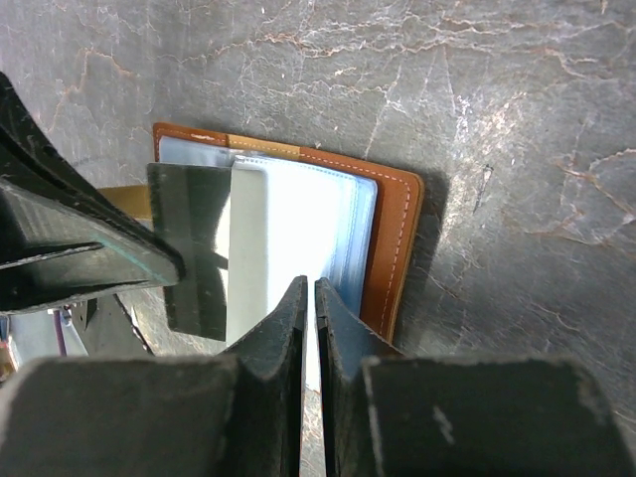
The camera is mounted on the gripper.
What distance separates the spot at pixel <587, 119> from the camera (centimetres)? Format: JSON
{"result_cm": 9.3}
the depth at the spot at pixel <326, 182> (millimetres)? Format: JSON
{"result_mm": 144}
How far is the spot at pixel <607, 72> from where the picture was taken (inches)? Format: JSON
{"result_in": 3.5}
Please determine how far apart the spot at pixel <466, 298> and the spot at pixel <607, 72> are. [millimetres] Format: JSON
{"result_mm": 69}
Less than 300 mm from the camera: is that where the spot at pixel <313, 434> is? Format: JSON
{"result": true}
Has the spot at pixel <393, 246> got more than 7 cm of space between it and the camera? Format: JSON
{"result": true}
